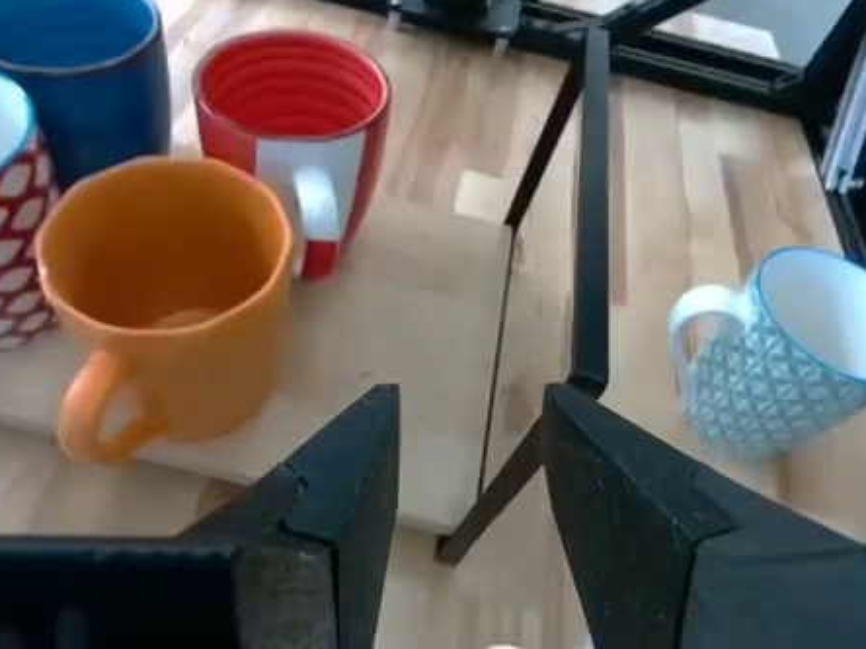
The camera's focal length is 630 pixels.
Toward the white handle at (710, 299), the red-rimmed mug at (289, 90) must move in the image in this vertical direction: down.
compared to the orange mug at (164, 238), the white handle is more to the right in this shot.
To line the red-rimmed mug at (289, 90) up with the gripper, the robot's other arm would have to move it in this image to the right.
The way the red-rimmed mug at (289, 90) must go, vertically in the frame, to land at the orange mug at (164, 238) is down.
